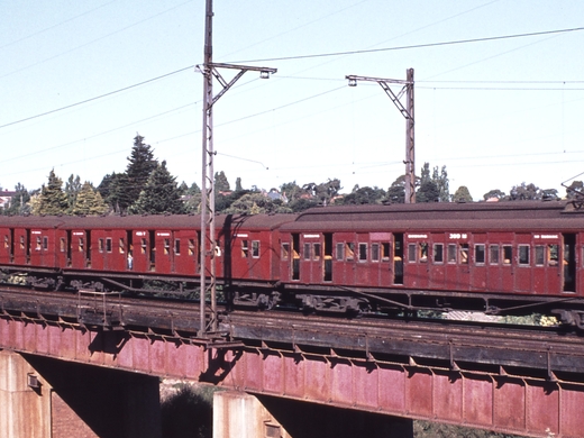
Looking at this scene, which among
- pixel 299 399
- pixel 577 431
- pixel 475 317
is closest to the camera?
pixel 577 431

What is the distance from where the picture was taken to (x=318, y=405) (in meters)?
25.8

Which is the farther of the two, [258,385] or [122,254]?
[122,254]

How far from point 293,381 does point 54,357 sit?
40.4ft

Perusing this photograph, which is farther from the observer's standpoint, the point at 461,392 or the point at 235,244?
the point at 235,244

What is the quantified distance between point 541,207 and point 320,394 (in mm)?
8251

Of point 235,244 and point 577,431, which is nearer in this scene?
point 577,431

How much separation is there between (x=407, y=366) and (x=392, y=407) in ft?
3.83

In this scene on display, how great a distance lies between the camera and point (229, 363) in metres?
24.5

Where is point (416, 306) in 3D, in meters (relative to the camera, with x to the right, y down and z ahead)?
(3.84, 2.70, 26.44)

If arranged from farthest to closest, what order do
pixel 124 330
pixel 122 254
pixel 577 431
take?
1. pixel 122 254
2. pixel 124 330
3. pixel 577 431

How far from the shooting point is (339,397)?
71.0ft

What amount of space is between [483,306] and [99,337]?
500 inches

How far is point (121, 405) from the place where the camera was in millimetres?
35000

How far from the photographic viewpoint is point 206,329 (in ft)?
78.6

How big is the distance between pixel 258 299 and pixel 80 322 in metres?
6.25

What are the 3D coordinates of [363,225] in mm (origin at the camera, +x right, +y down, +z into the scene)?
(2284, 199, 27439)

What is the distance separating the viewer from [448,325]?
2507 centimetres

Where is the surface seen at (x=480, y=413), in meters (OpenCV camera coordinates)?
(4.15, 4.31, 18.75)

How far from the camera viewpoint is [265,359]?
2353cm

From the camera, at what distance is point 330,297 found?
2848 centimetres

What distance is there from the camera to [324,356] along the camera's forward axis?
21.8 m

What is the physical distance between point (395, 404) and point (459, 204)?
8.01 m
